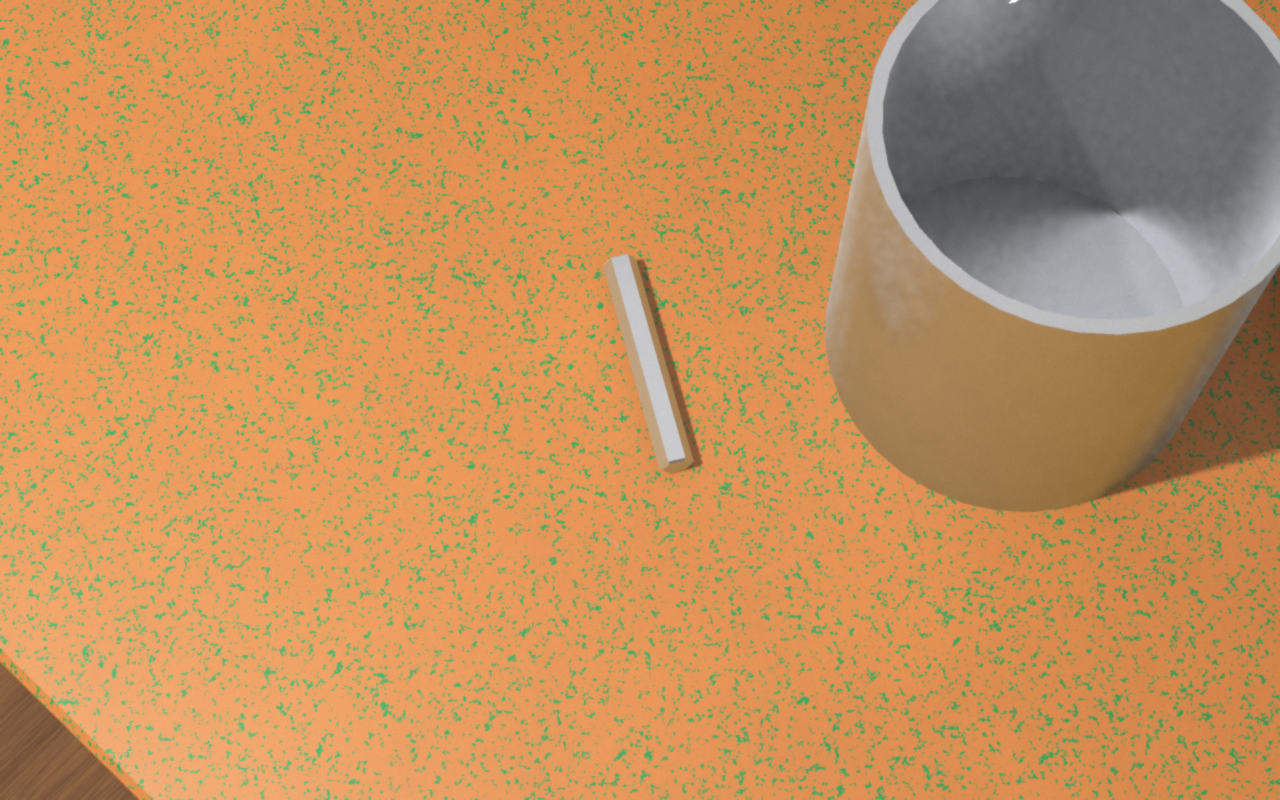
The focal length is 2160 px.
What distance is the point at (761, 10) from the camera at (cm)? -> 54.2 centimeters
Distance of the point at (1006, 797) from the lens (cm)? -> 46.5 centimeters
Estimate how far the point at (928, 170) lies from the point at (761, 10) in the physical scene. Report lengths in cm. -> 6.8 centimeters
